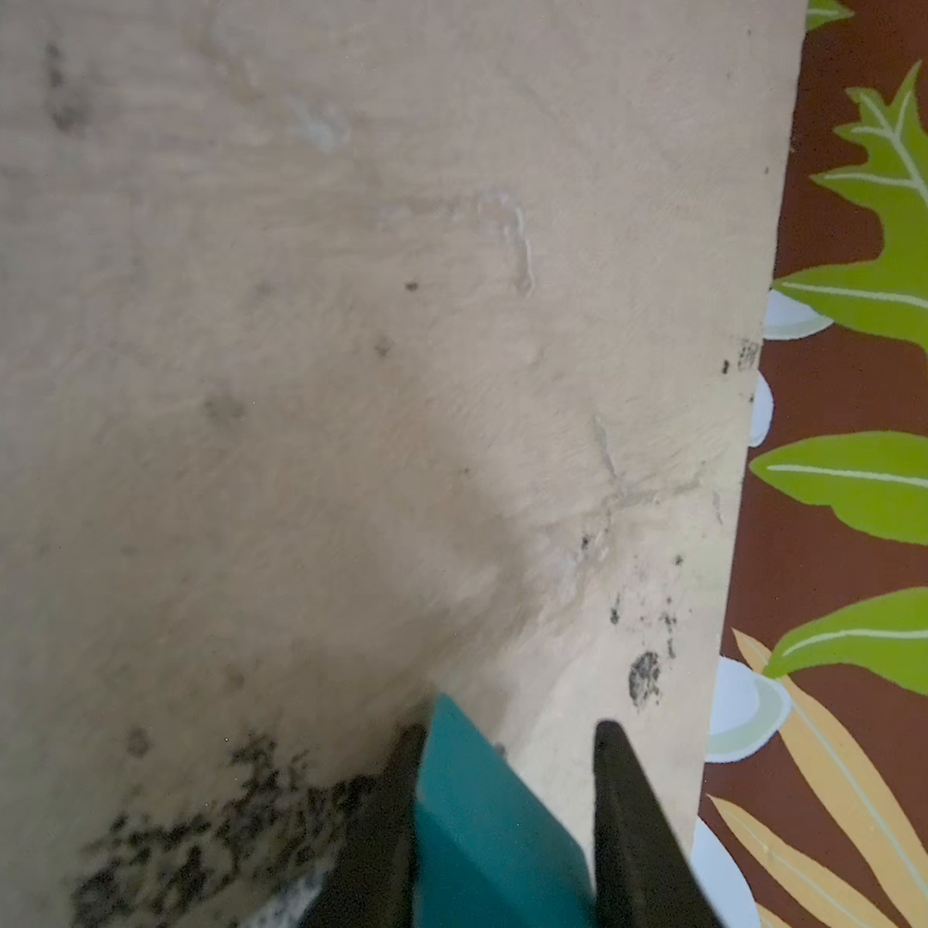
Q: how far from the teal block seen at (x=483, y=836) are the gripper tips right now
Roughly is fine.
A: 2 cm
